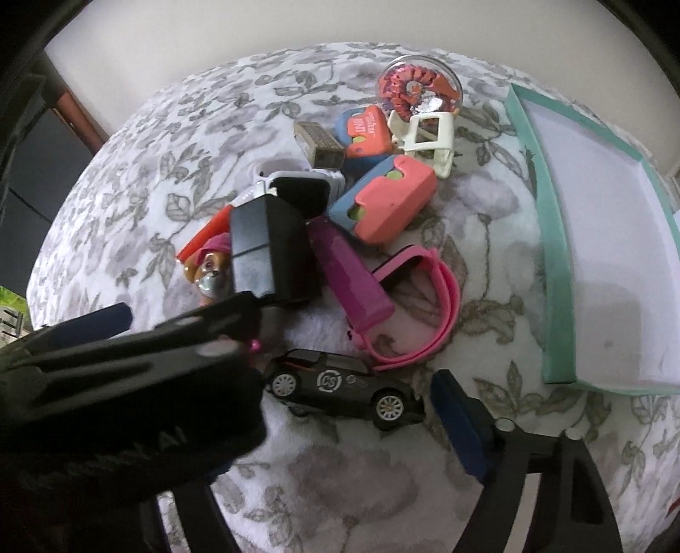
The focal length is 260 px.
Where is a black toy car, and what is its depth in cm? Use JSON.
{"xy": [344, 387], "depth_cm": 10.1}
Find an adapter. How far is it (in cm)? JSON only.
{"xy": [272, 255], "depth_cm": 10.9}
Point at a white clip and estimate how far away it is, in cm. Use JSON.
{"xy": [429, 141], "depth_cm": 15.5}
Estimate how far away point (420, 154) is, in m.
0.17
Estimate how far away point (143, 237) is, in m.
0.19
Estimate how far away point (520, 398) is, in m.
0.11
